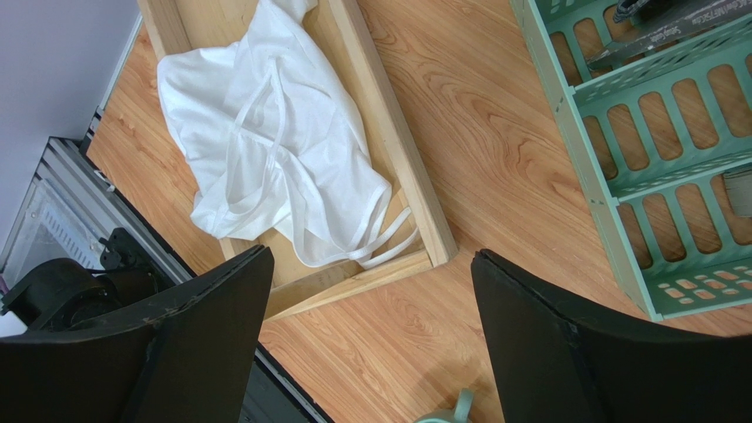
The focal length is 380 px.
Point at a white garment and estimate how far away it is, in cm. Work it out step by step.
Pixel: (265, 125)
Edges: (198, 186), (358, 114)
Size in pixels = √((358 - 198)² + (186 - 114)²) = 175 px
Physical size ≈ 19.8 cm
Depth = focal length × physical size / size in pixels = 380 × 19.8 / 175 = 43.0 cm
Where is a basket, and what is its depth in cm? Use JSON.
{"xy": [654, 115], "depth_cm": 31.1}
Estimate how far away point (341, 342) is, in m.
0.43
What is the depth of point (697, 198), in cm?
30.4
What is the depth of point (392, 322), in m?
0.41
